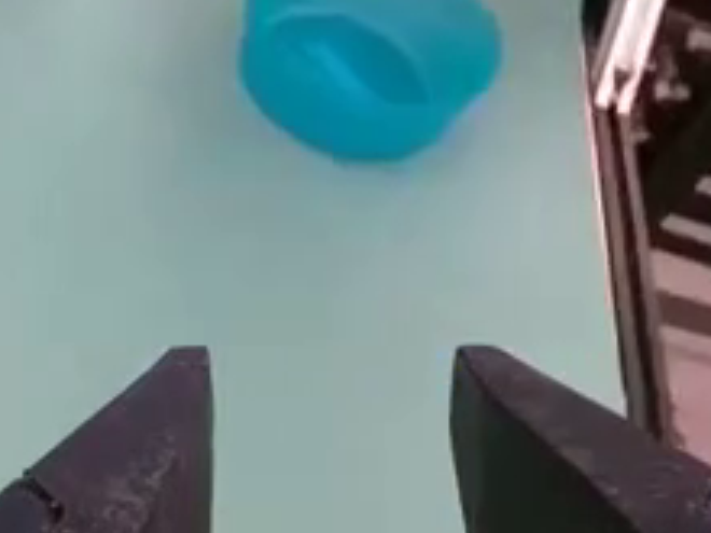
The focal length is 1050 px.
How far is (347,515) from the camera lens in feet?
1.188

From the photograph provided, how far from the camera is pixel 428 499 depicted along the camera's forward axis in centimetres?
37.8

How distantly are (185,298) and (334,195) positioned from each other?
0.305 ft

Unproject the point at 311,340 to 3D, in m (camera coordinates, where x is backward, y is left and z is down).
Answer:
(-0.404, 0.018, 0.028)

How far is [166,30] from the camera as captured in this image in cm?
48.7

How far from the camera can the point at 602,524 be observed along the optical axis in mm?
75

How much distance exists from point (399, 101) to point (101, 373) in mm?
181

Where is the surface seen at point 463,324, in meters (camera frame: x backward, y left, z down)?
(-0.436, -0.042, 0.023)

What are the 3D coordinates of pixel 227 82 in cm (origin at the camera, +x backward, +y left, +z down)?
(-47.9, 6.0, -8.5)

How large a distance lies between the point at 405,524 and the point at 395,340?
78 millimetres

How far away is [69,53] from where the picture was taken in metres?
0.456

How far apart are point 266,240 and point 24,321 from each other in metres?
0.107

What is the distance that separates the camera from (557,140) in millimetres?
533

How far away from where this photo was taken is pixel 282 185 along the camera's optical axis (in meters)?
0.450

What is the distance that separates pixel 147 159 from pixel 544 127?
210mm

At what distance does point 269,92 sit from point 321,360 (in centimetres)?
13.2

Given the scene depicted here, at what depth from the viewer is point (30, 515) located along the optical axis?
0.068 metres

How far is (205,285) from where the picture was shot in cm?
40.2
